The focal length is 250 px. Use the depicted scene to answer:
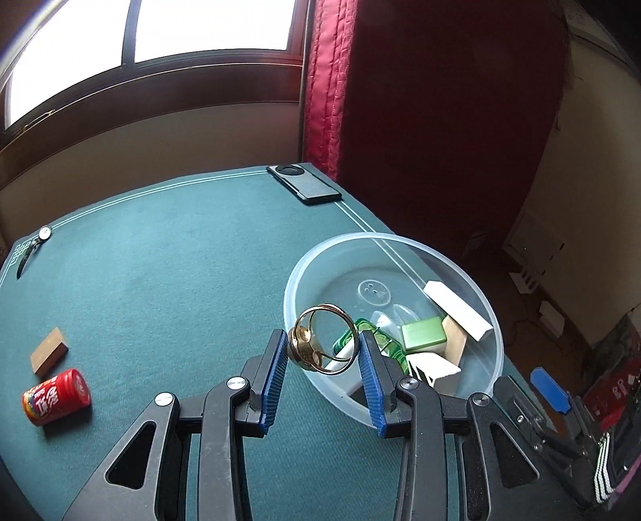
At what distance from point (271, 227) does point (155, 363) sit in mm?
223

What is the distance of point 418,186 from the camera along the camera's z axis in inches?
23.01

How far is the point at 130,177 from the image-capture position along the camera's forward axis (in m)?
0.448

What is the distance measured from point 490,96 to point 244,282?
855mm

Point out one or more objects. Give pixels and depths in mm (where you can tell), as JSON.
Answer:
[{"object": "round clear plastic bowl", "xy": [494, 332]}, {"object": "small brown wooden block", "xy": [48, 354]}, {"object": "white block", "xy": [458, 306], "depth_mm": 235}, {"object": "green felt table", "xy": [180, 280], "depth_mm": 232}, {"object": "red drink can", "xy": [56, 396]}, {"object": "green box", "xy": [424, 334], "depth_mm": 199}]

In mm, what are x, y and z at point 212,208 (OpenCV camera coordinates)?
(-164, -95, 337)

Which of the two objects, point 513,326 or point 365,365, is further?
point 513,326

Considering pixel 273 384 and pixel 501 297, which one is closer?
pixel 273 384

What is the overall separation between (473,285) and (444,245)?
2.311 ft

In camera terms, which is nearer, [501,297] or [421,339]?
[421,339]

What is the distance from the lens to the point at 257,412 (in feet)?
0.218

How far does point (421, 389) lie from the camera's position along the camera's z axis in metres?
0.072

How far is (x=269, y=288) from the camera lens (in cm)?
24.7

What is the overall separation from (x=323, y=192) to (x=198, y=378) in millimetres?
336

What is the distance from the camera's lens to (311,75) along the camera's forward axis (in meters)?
0.422

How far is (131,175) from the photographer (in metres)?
0.449

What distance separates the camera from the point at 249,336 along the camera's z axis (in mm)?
204

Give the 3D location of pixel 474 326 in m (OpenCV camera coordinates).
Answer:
(0.154, 0.055, 0.210)
